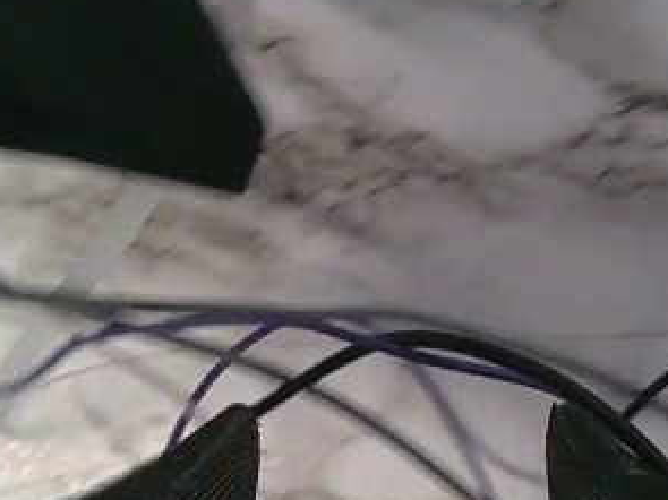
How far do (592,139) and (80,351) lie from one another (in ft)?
0.374

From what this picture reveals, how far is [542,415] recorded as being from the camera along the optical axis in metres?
0.188

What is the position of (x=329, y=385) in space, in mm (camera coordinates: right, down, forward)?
(-1, 29, 188)

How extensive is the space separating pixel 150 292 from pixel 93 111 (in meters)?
0.080

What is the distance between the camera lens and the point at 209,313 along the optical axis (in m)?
0.186

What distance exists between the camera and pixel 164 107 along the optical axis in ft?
0.374

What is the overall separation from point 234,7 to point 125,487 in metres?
0.103

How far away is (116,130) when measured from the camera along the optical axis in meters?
0.112

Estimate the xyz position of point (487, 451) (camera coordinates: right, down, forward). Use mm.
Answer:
(34, 44, 190)

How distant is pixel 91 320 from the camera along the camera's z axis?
187mm

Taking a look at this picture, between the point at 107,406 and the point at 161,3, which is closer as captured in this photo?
the point at 161,3

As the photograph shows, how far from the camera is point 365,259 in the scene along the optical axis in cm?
18.4

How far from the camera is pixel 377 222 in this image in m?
0.182

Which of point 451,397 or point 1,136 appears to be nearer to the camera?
point 1,136

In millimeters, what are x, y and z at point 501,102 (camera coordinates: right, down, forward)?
(34, -29, 178)

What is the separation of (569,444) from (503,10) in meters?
0.092

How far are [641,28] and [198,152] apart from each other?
10.1cm

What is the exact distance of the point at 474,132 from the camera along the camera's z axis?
17.9 centimetres

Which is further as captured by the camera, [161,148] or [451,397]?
[451,397]

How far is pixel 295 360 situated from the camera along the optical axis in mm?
187

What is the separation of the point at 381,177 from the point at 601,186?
4.5 centimetres
